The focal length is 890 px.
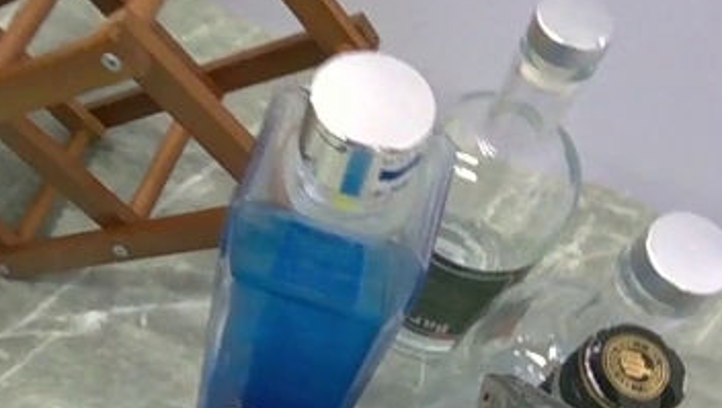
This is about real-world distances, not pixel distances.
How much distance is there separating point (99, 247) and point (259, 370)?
0.182 metres

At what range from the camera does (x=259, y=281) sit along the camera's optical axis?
27.0 cm

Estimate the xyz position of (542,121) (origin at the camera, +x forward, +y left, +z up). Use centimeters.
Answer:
(42.5, -8.1, 3.6)

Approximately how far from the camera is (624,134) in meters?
0.625

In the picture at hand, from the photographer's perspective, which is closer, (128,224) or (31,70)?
(31,70)

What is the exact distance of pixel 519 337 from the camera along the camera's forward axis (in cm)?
39.9

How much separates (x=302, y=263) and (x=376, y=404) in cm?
28.4

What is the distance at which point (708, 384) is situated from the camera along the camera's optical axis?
0.589 m

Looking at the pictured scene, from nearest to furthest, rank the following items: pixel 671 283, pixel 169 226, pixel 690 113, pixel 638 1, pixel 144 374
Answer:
1. pixel 671 283
2. pixel 169 226
3. pixel 144 374
4. pixel 638 1
5. pixel 690 113

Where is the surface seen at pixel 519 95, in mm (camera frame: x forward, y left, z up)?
(412, -69, 47)

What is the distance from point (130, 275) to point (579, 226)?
308 mm

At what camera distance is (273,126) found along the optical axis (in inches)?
10.54

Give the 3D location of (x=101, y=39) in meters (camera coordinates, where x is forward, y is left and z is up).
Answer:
(0.333, 0.099, 0.062)

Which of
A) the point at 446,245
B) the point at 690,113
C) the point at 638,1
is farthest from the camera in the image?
the point at 690,113

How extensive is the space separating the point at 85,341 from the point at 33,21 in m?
0.188

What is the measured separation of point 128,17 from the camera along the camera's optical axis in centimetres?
33.7

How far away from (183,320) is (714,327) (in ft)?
1.142

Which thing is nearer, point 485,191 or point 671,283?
point 671,283

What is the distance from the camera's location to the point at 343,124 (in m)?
0.234

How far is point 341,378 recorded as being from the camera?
0.993 feet

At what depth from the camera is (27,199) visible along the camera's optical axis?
1.817ft

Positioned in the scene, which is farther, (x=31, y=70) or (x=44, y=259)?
(x=44, y=259)

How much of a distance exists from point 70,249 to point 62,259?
14 mm
